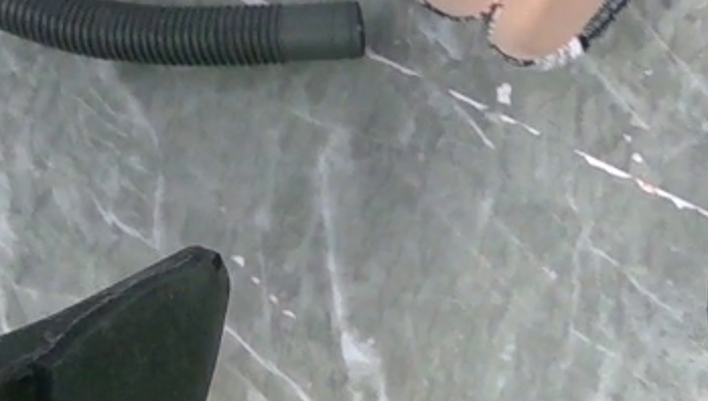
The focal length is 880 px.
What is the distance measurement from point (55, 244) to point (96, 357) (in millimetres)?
293

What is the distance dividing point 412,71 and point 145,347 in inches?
10.18

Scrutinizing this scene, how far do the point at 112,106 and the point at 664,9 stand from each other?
23.5 cm

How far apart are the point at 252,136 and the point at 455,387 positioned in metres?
0.133

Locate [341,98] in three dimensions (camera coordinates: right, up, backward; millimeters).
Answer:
(-4, 43, -370)

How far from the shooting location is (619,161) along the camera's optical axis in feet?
1.140

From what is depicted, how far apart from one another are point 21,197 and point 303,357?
0.449 feet

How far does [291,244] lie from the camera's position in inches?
14.57

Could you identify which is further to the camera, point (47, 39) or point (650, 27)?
point (47, 39)

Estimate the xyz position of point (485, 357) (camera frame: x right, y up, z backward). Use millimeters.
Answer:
(54, -63, -352)

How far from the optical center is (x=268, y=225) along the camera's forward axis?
372 millimetres

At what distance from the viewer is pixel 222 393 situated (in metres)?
0.371

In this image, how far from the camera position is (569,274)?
1.143 ft

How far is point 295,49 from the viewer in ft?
1.166

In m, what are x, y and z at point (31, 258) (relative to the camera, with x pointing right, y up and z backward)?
(-0.131, -0.023, -0.390)

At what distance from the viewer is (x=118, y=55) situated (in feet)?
1.217

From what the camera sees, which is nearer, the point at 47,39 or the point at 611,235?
the point at 611,235

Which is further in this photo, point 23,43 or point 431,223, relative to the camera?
point 23,43

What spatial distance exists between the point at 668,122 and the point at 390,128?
11.5cm

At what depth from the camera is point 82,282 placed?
0.385 m

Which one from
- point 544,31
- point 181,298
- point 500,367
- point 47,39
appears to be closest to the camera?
point 181,298

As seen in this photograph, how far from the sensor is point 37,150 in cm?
39.3

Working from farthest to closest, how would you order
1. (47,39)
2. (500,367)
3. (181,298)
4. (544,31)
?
(47,39) → (500,367) → (544,31) → (181,298)
